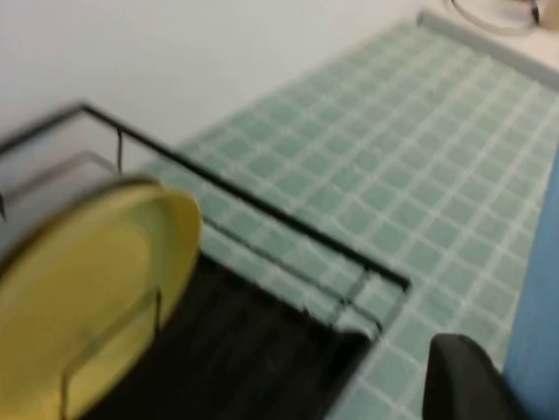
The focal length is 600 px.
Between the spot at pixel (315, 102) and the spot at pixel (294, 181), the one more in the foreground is the spot at pixel (294, 181).
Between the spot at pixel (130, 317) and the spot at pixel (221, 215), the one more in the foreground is the spot at pixel (130, 317).
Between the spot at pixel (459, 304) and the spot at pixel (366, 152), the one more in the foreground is the spot at pixel (459, 304).
